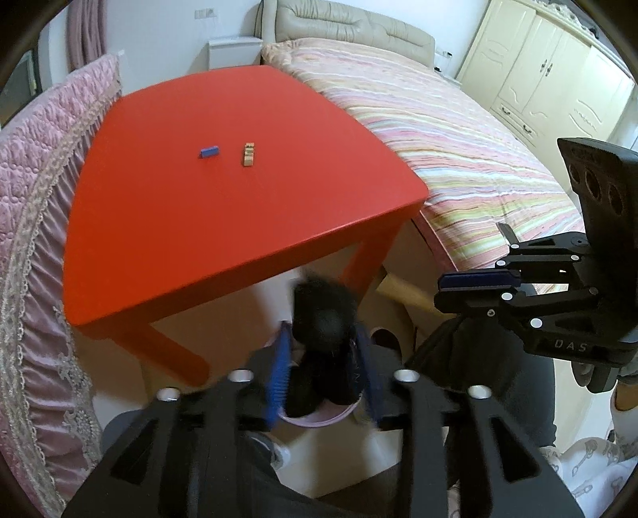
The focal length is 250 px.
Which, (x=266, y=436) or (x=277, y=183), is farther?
(x=266, y=436)

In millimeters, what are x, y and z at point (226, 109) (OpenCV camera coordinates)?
(-185, -311, 374)

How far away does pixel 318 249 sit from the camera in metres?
0.270

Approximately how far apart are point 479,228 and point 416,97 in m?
0.831

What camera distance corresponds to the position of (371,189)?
12.25 inches

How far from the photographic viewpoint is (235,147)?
310mm

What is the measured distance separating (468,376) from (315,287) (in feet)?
1.037

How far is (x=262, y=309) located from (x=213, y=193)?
47.4 centimetres

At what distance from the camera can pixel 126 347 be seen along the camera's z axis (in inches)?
9.74

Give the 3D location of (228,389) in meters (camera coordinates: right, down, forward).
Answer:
(-0.031, 0.040, 0.071)

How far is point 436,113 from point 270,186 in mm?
921

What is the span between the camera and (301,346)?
0.346ft

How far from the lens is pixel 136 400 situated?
0.442 m

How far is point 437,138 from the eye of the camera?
60.8cm

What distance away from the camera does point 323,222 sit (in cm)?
26.3

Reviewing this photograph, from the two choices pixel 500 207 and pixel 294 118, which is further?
pixel 500 207

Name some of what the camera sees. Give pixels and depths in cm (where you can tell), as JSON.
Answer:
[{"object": "pink waste bin", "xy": [319, 420], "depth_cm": 39.9}, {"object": "blurred black fabric scrap", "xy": [324, 319], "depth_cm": 10.4}, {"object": "cream wardrobe", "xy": [558, 80]}, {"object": "pink quilted bed", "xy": [36, 223]}, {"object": "striped bed", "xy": [459, 152], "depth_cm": 61.2}, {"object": "red table", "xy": [191, 223], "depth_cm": 23.1}]

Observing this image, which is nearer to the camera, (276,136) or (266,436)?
(276,136)
